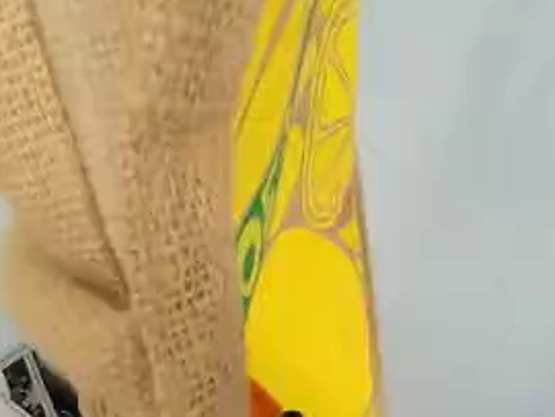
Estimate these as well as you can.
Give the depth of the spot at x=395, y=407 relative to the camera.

1.182 metres

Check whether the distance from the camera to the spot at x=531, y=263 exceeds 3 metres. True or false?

false

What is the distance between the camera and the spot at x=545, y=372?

1.212 metres

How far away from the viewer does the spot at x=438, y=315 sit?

1.194 metres

